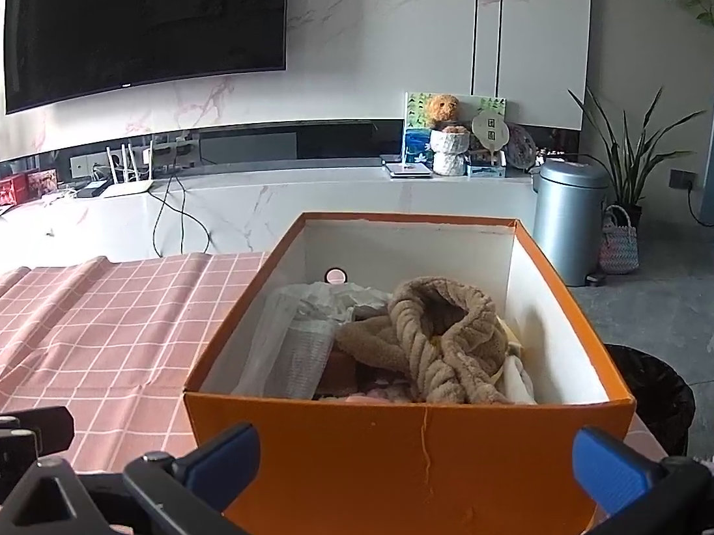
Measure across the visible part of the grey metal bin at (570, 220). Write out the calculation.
True size ≈ 23.1 cm
Edge pixels: (534, 219), (601, 227)
Size in the image = √((601 - 534)² + (227 - 219)²) = 67 px
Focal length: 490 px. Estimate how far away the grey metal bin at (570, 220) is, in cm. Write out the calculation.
Depth = focal length · true size / size in the image = 490 · 23.1 / 67 = 168.9 cm
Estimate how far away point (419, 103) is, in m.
1.716
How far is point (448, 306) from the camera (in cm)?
39.9
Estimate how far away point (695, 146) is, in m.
1.996
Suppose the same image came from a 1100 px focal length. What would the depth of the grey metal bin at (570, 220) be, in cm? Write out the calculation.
Depth = focal length · true size / size in the image = 1100 · 23.1 / 67 = 379.3 cm
